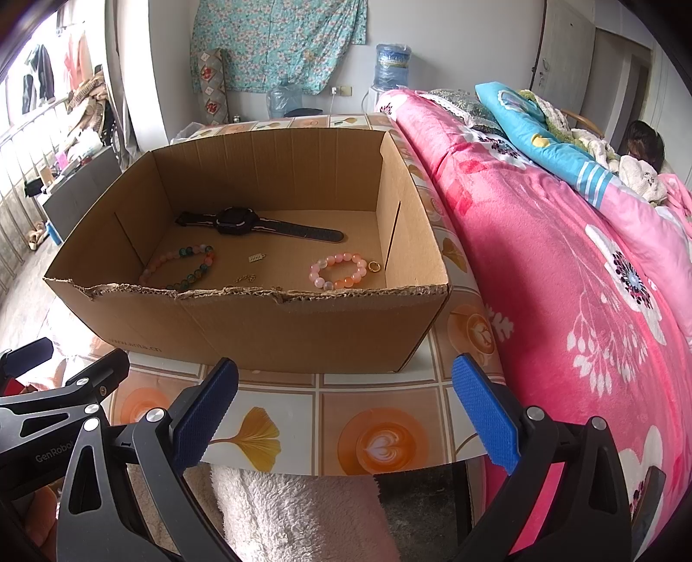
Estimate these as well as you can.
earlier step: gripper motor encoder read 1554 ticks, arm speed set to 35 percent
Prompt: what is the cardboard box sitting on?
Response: a table with a tiled-pattern cover

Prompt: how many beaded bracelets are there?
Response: there are two beaded bracelets.

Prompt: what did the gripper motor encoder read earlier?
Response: it read 1554 ticks.

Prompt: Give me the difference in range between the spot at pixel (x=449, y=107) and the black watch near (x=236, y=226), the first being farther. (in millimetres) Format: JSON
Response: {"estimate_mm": 305}

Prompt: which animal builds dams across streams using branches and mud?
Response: beavers build dams out of branches and mud.

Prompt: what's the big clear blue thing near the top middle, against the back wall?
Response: it's a large water jug.

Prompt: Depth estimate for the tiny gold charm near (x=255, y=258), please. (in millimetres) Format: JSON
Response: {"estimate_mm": 280}

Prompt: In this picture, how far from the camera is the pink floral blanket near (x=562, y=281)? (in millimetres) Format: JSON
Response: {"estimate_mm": 228}

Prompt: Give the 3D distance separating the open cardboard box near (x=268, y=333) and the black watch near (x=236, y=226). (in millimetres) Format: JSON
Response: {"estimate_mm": 202}

